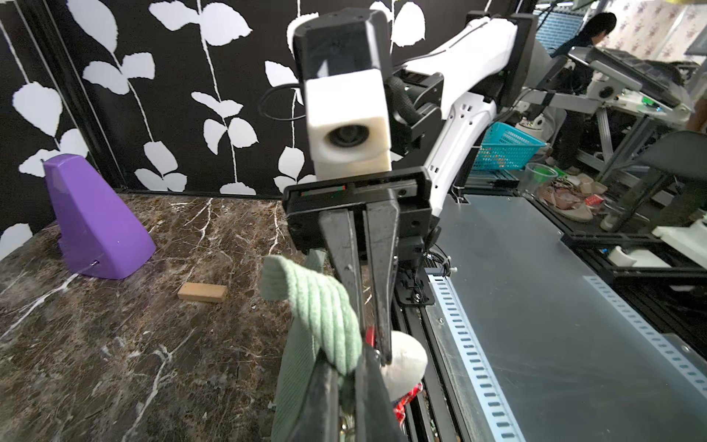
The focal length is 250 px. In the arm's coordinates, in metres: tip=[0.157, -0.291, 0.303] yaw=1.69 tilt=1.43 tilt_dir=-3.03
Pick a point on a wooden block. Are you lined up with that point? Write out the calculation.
Wooden block: pixel (195, 290)
Where the gripper would land, going straight down: (347, 354)
Offset right in the picture ~ -0.251 m
Offset up in the picture ~ 0.236 m
Picture right, in the arm's axes = (cos(yaw), sin(yaw)) = (cos(1.69), sin(1.69)) = (-0.119, 0.993)
Picture up, in the arm's axes = (-sin(yaw), cos(yaw)) = (-0.993, -0.119)
Move = offset right * picture right + offset up * picture up = -0.251 * (-0.119, 0.993) + 0.236 * (-0.993, -0.119) = (-0.204, -0.277) m
New position = tip + move = (0.157, -0.291) + (-0.204, -0.277) = (-0.047, -0.568) m
Distance to move = sqrt((-0.204)**2 + (-0.277)**2) = 0.344 m
Lined up (within 0.02 m)? 0.344 >= 0.02, so no
